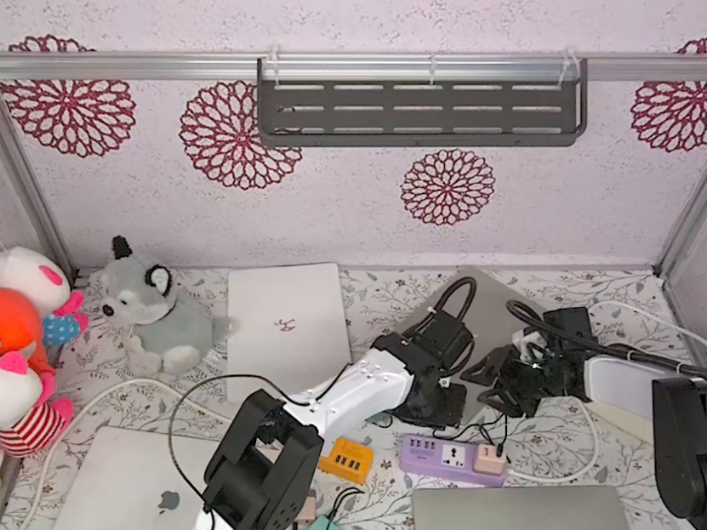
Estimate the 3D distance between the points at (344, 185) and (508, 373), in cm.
45.6
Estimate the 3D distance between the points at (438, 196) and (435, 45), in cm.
28.6
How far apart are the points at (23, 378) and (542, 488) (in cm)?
75.4
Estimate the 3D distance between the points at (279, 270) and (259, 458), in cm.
64.3
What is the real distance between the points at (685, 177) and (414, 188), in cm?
48.0
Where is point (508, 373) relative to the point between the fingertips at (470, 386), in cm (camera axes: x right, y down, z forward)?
3.5, -2.7, -9.7
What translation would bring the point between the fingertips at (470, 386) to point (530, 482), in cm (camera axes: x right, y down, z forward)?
7.6, 14.0, -7.1
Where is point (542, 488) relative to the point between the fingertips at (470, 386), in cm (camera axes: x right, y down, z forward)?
9.2, 14.8, -7.6
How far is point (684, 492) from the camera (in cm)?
56.0
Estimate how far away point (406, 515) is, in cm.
91.9
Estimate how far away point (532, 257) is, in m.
1.274
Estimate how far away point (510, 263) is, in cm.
126.8
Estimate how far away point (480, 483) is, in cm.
94.4
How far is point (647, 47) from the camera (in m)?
0.943
